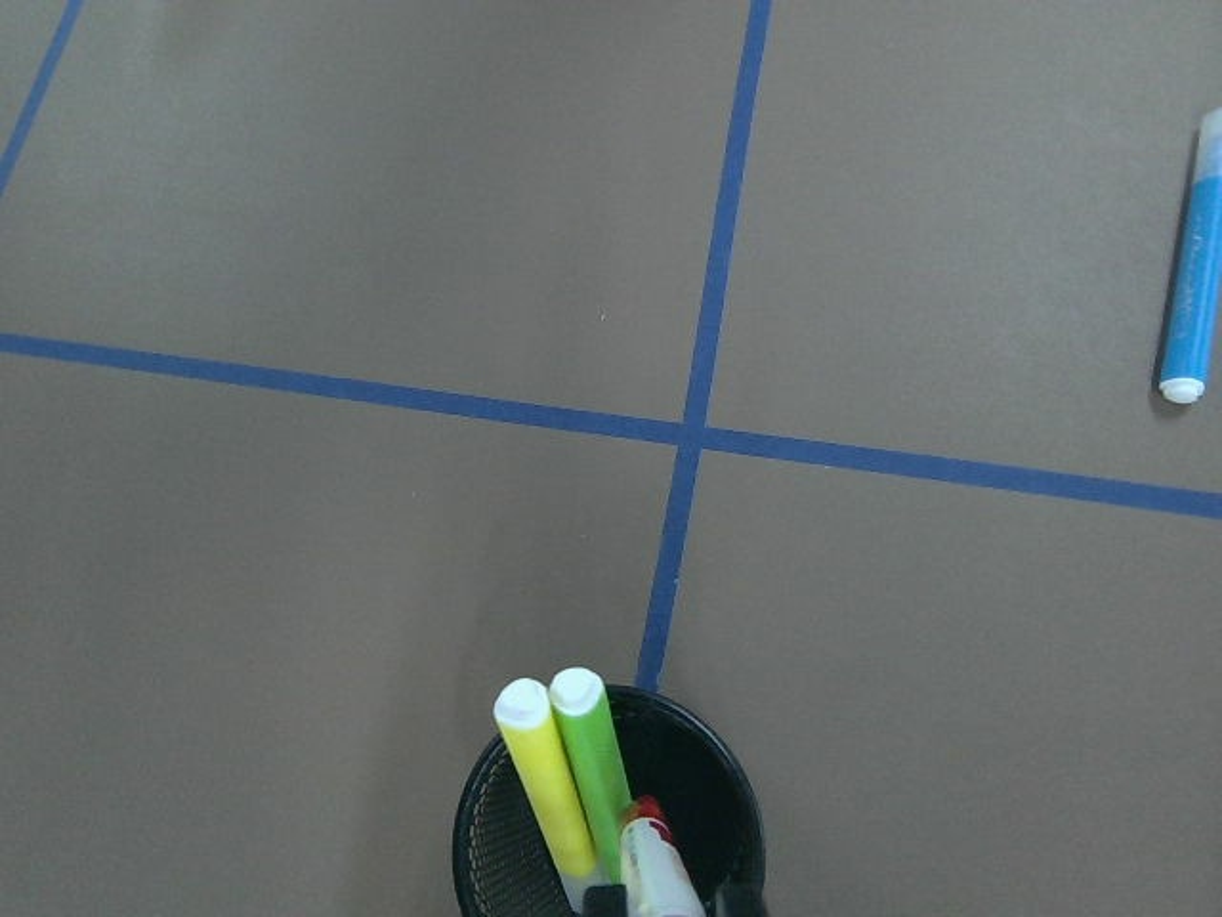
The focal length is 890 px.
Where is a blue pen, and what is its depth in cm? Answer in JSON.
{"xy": [1194, 304], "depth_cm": 36.1}
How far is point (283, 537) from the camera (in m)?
0.407
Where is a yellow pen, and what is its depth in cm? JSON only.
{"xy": [524, 707], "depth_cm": 24.6}
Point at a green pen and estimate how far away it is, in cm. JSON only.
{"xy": [579, 692], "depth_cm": 24.7}
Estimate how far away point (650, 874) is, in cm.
21.2
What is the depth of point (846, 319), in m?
0.396
